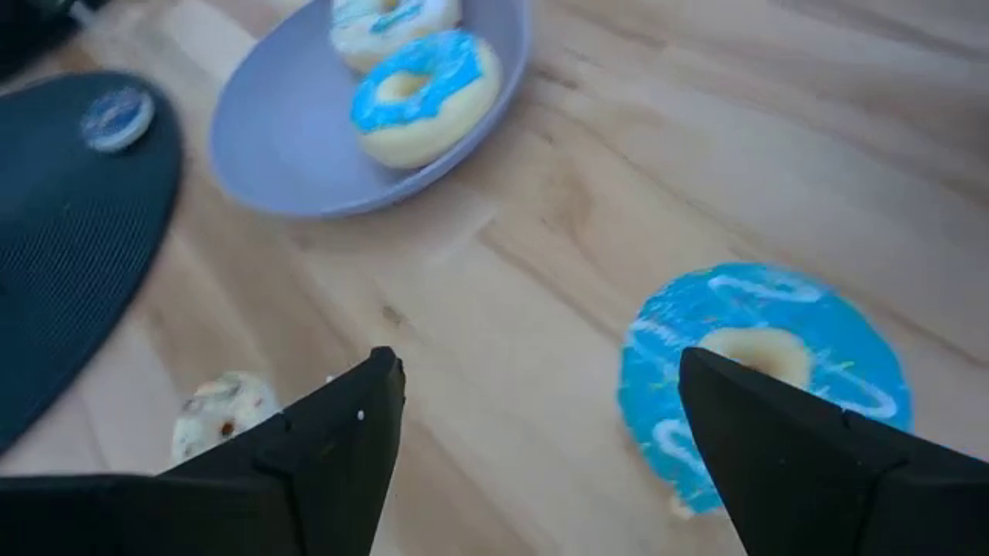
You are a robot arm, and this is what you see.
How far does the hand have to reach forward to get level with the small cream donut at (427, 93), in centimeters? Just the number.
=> 15.5
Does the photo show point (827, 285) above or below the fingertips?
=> above
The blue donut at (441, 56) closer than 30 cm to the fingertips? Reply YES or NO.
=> YES
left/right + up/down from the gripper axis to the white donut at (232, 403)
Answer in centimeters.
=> left by 12.2; down by 6.6
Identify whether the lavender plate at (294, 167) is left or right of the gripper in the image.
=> left
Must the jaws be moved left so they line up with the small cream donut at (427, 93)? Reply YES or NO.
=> YES
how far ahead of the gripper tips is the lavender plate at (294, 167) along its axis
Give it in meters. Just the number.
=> 0.198
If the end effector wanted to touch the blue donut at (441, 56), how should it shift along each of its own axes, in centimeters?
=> left by 3.8; up by 7.4; forward by 17.6
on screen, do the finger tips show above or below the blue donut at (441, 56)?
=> below
